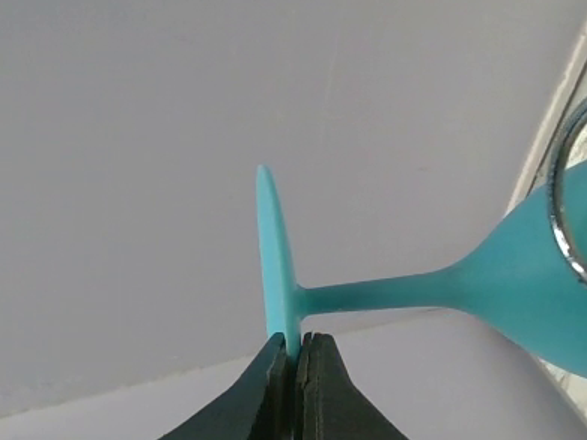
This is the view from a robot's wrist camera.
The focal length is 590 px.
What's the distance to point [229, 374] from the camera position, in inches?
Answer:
24.3
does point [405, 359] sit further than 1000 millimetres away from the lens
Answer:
no
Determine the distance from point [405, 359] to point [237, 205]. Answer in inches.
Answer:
11.0
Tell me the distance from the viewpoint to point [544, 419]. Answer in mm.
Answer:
597
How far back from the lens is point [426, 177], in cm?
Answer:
57.5
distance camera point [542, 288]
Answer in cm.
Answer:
14.6
